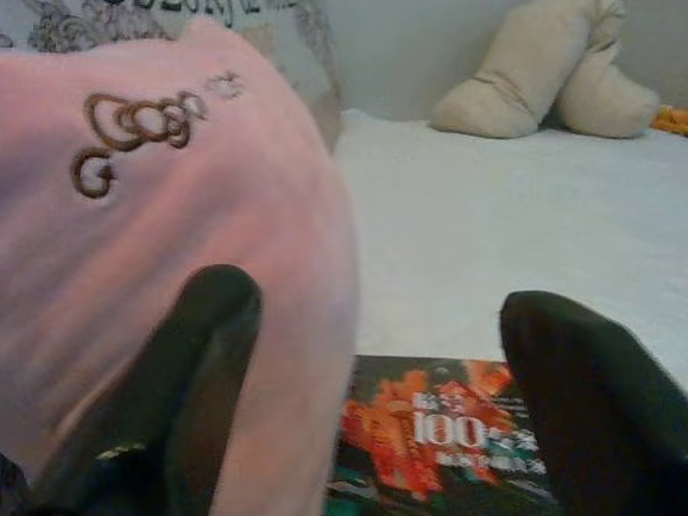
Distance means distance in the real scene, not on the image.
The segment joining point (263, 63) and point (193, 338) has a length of 8.3 inches.
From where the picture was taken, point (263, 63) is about 9.8 inches away.
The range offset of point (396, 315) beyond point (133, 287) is 12.2 inches.
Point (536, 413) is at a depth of 3.4 inches.
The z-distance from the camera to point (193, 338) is 2.8 inches.
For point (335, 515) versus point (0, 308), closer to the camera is point (0, 308).
